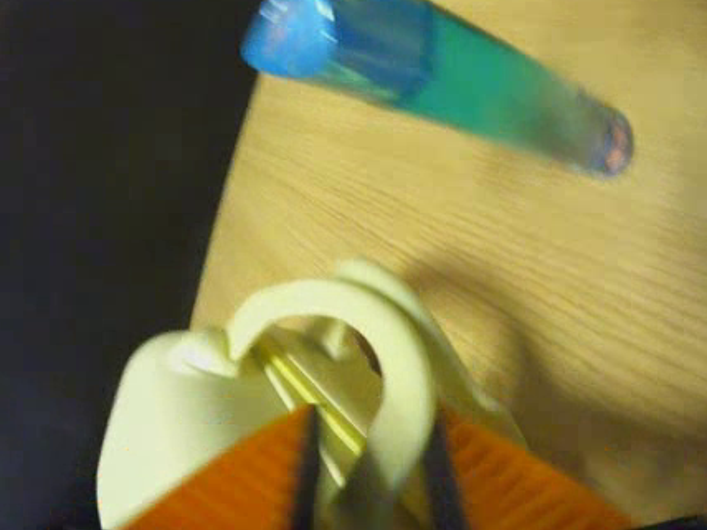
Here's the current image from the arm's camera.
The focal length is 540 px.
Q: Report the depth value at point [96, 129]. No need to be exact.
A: About 344 millimeters.
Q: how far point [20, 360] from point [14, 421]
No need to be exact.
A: About 75 millimeters apart.
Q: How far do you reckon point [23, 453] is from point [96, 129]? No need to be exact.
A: It comes to 341 millimeters.
